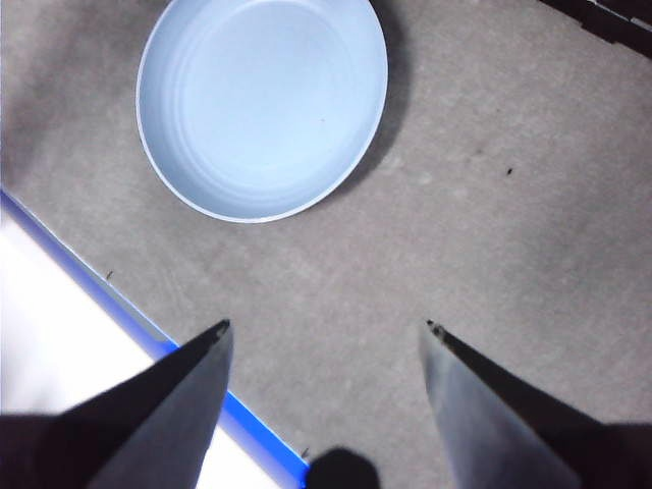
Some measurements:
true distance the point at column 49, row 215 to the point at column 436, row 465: 38.2 cm.
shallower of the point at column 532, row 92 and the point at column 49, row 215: The point at column 532, row 92.
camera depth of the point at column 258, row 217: 33.5 cm.
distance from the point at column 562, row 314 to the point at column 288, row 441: 21.5 cm.
